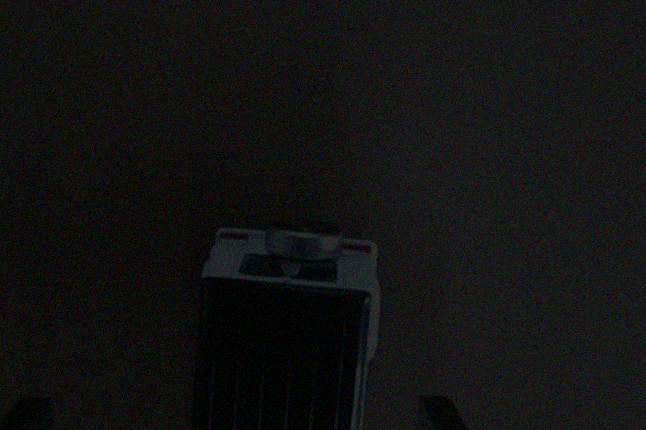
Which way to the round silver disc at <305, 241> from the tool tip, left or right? right
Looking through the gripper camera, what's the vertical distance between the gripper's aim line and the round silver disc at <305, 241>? 45 mm up
